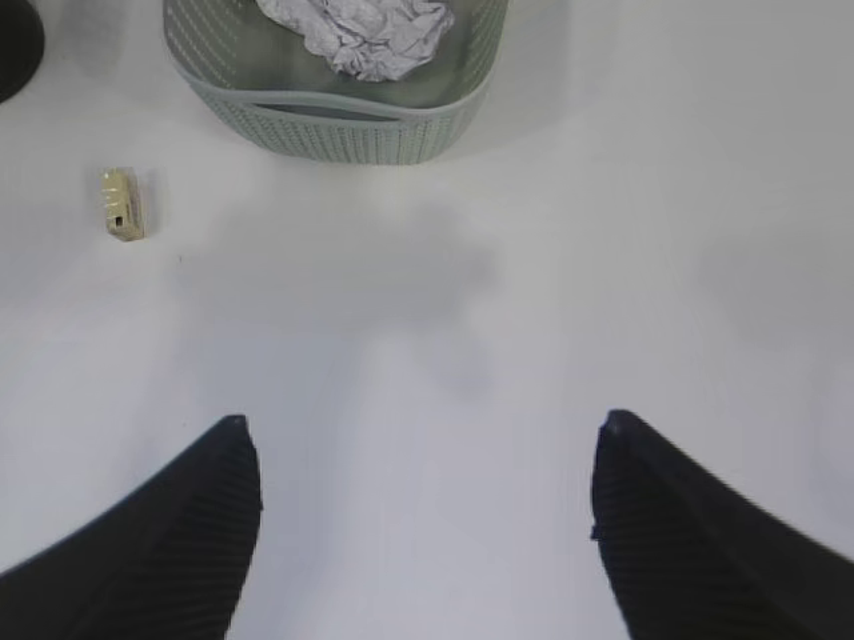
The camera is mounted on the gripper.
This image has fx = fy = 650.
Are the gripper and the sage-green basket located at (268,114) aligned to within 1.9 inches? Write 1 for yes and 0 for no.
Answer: 0
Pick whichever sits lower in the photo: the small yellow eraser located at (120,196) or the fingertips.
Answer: In the photo, the fingertips appear lower than the small yellow eraser located at (120,196).
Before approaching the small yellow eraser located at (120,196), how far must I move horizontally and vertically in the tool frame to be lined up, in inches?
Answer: Move the gripper 5.9 inches to the left and 0.8 inches down.
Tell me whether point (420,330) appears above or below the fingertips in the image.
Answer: Point (420,330) appears above the fingertips in the image.
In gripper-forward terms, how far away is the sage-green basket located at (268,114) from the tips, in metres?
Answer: Approximately 0.196 metres.
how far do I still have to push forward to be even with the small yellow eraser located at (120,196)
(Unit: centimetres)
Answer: 23.2 centimetres along the approach axis.
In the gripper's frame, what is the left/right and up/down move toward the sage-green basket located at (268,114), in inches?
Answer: To line the gripper up with the sage-green basket located at (268,114) in its own frame, it should move 2.5 inches to the left and 1.0 inches up.
